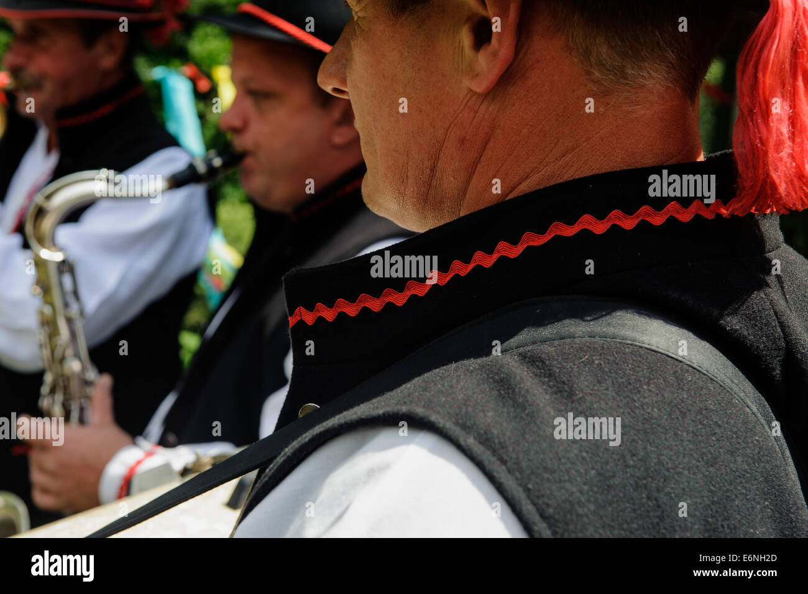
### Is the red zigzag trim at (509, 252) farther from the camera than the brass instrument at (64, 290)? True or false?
False.

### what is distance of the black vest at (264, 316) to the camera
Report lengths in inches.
46.9 inches.

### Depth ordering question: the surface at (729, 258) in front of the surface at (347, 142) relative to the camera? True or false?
True.

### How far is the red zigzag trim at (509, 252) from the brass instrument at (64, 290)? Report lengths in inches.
36.7 inches.

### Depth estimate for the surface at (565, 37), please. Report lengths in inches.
22.3 inches.

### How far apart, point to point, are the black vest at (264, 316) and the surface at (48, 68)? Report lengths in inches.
23.6 inches.

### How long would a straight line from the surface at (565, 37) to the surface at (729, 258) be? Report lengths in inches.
5.0 inches.

